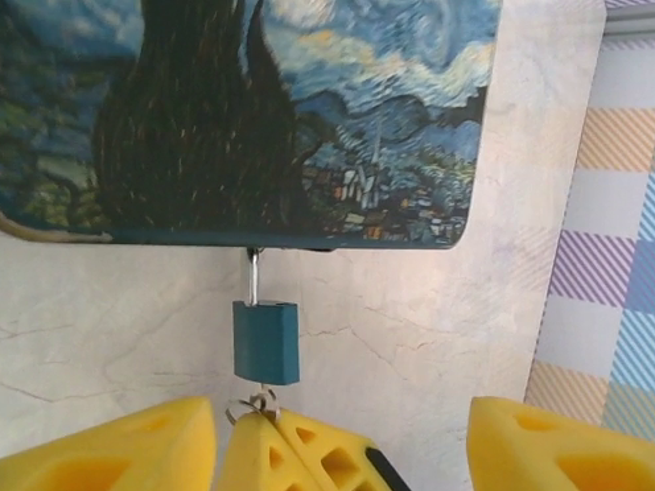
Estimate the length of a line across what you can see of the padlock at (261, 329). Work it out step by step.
Real size: about 2.1 cm
Endpoints: (233, 329), (299, 329)
Size in the image = 299 - 233 = 66 px
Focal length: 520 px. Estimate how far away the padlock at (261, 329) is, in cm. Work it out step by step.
Depth = focal length * real size / size in the image = 520 * 2.1 / 66 = 16.5 cm
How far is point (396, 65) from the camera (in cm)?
14.7
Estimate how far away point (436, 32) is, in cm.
16.2
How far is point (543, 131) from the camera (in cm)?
51.6
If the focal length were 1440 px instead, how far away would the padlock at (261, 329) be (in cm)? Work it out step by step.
Depth = focal length * real size / size in the image = 1440 * 2.1 / 66 = 45.8 cm
